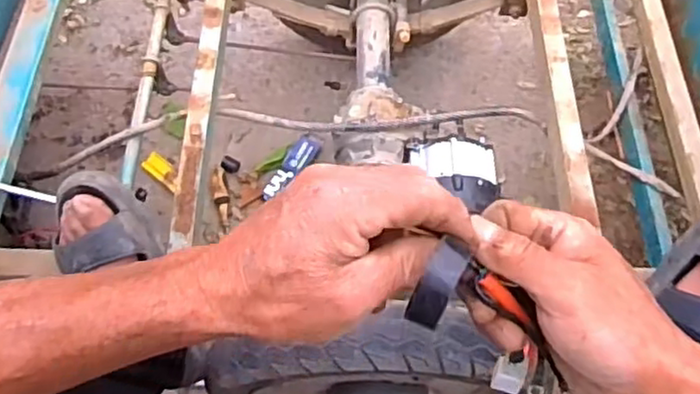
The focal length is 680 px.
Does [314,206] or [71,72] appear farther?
[71,72]

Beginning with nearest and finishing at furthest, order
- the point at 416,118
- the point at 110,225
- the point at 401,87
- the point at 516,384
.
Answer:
the point at 516,384 → the point at 110,225 → the point at 416,118 → the point at 401,87

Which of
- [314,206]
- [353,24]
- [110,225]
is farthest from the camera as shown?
[353,24]

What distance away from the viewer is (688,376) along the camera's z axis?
32.1 centimetres

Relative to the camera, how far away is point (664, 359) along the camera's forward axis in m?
0.322

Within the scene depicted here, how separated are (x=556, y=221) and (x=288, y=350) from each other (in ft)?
1.372

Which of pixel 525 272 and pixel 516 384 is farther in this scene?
pixel 516 384

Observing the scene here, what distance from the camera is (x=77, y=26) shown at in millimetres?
1441

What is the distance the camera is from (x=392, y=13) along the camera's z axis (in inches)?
45.99

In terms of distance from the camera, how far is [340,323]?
31.5 cm

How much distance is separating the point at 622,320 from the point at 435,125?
71.0 centimetres

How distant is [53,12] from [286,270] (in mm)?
876

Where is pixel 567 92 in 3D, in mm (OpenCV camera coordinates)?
(300, -145, 931)

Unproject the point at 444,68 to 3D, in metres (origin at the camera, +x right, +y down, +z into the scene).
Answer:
(0.193, -0.264, 1.382)

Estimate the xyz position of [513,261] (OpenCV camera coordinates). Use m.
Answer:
(0.081, 0.032, 0.337)

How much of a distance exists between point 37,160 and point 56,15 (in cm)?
36.8

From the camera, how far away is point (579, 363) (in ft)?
1.075

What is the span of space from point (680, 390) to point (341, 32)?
99.0 cm

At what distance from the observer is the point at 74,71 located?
4.519 ft

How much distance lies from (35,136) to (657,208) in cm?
111.0

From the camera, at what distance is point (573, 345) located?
0.323 metres

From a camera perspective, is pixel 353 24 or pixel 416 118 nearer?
pixel 416 118

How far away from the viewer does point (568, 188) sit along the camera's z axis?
2.872ft
